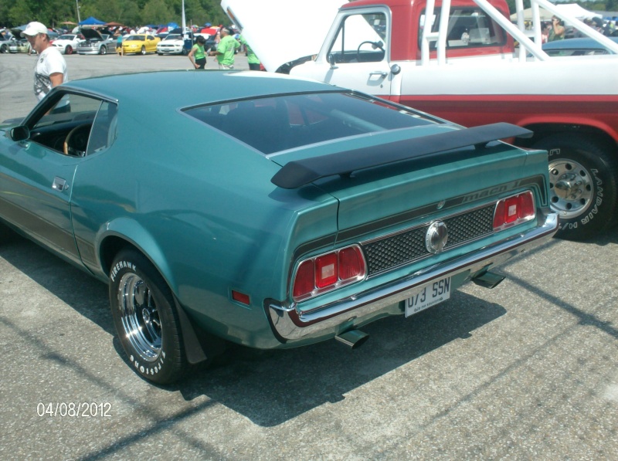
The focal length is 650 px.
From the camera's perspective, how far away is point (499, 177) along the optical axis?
3.33 metres

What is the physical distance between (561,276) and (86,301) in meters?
3.37

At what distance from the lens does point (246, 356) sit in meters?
3.63

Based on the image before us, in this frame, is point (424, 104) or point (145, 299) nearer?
point (145, 299)

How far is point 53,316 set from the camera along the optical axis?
13.7ft

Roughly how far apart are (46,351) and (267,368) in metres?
1.29

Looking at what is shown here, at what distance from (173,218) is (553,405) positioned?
201 cm

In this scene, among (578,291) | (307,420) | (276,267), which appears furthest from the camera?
(578,291)

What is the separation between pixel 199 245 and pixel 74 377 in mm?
1200

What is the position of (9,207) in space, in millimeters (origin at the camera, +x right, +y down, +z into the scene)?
(-2104, -163, 4582)

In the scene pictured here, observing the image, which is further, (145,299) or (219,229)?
(145,299)

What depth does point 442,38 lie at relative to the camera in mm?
6109

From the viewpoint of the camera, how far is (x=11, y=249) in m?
5.51

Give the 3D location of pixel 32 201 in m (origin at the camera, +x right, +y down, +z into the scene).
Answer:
(-1.77, -0.18, 4.16)

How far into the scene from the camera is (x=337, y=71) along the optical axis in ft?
22.7

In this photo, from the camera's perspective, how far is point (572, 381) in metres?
3.33

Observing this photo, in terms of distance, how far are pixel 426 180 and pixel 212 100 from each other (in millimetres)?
1325

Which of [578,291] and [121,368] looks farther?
[578,291]

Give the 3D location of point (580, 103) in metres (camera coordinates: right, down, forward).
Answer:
(2.12, -1.00, 5.09)

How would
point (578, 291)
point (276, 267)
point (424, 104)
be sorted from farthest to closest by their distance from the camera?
1. point (424, 104)
2. point (578, 291)
3. point (276, 267)

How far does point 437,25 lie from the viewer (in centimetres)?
667

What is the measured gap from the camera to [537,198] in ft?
12.0

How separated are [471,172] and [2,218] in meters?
3.58
